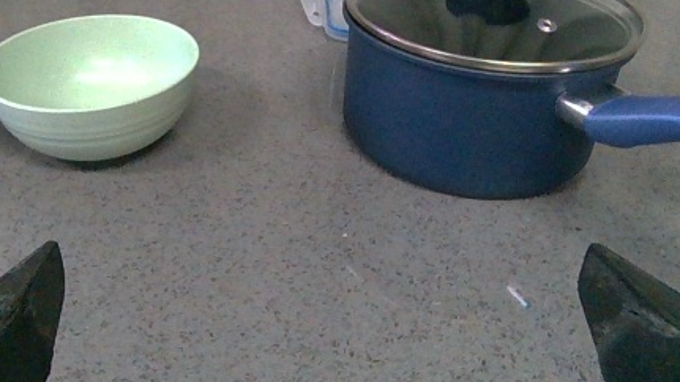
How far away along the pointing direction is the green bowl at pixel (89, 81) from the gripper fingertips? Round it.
Approx. 33 cm
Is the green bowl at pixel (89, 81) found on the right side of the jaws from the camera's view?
No
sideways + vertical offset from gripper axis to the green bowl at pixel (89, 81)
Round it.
Left: 13 cm, then down: 13 cm
